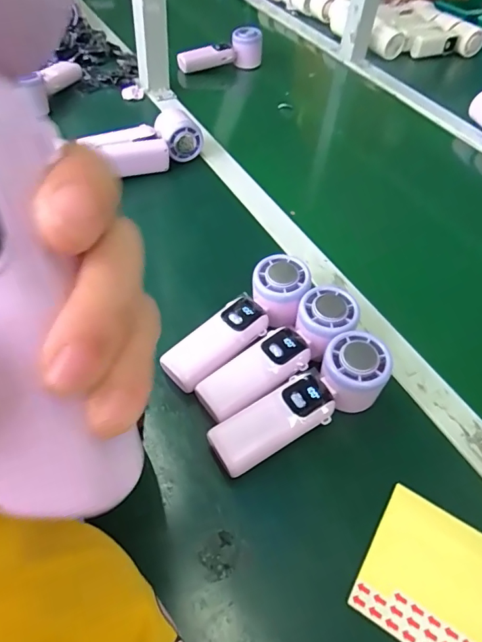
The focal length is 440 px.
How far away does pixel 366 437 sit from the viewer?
0.388 m

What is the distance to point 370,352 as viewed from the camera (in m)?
0.377

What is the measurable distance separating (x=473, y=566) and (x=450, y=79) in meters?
1.077

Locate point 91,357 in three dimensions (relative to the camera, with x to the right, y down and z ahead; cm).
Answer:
(-3.3, 0.8, 9.9)

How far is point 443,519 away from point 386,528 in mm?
44

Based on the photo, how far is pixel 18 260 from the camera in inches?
3.78

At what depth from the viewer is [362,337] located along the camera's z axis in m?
0.388

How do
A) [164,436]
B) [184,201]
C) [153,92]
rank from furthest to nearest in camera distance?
[153,92], [184,201], [164,436]

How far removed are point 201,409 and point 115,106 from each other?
0.603 metres

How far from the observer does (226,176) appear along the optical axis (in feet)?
2.057

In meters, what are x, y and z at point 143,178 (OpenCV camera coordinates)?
(-0.136, -0.198, 0.619)

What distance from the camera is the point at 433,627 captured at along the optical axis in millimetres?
302

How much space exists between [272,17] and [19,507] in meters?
1.333

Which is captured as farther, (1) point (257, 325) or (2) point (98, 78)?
(2) point (98, 78)

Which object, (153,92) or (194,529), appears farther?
(153,92)

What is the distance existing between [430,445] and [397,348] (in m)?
0.101

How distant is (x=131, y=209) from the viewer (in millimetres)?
617

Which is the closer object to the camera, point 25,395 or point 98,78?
point 25,395

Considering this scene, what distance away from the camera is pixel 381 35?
936 millimetres

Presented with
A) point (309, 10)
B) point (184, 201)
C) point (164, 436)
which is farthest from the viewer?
point (309, 10)

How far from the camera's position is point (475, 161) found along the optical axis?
808 mm

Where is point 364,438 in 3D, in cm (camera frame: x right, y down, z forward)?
(10.7, 10.3, 38.7)

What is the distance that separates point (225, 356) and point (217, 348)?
0.035 feet
